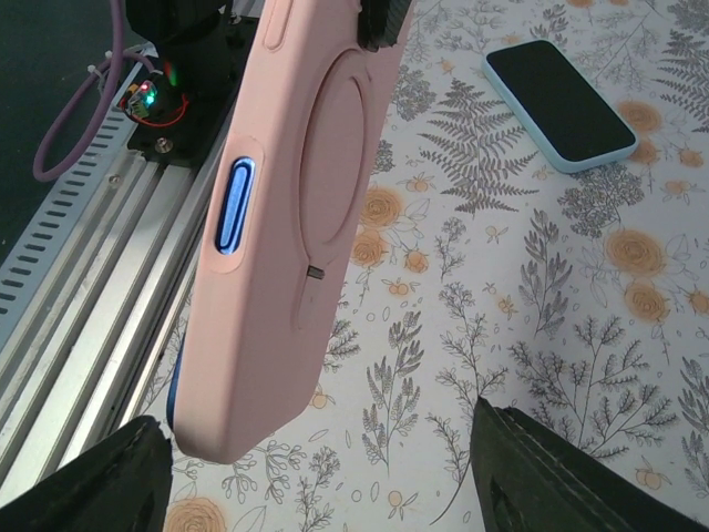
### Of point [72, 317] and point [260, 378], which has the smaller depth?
point [260, 378]

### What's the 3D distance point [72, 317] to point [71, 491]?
approximately 32.0 centimetres

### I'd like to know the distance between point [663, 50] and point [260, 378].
approximately 54.7 centimetres

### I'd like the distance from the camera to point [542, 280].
approximately 35.5 centimetres

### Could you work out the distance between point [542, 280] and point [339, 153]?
approximately 27.6 centimetres

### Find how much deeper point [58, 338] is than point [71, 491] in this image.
approximately 26.3 centimetres

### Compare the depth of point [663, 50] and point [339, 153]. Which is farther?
point [663, 50]

